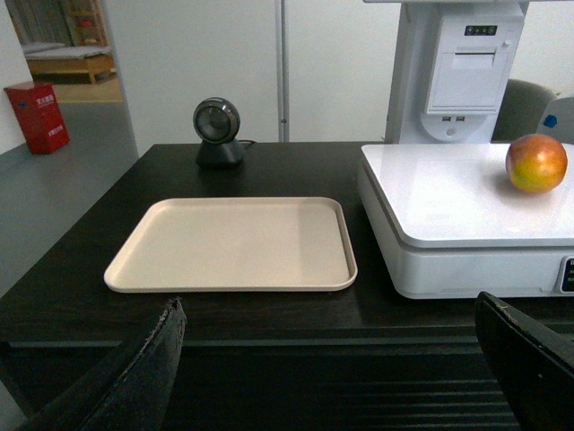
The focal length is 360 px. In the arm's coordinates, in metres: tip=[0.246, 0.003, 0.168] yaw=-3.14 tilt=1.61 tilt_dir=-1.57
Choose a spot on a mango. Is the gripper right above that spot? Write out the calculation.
Mango: pixel (537, 162)
Where the gripper would land: below the image
Gap right in the image ≈ 0.261 m
Gap up in the image ≈ 0.309 m
Image right, in the arm's axes = (cos(yaw), sin(yaw)) = (cos(-3.14), sin(-3.14)) = (-1.000, -0.002)
Image up, in the arm's axes = (-sin(yaw), cos(yaw)) = (0.002, -1.000)
Move = gap right · image right + gap up · image up = 0.261 · (-1.000, -0.002) + 0.309 · (0.002, -1.000) = (-0.260, -0.310) m
Target = tip + move = (0.246, 0.003) + (-0.260, -0.310) = (-0.014, -0.307) m
Length of the move = √((-0.260)² + (-0.310)²) = 0.405 m
Lined up (within 0.02 m)? 0.405 ≥ 0.02, so no
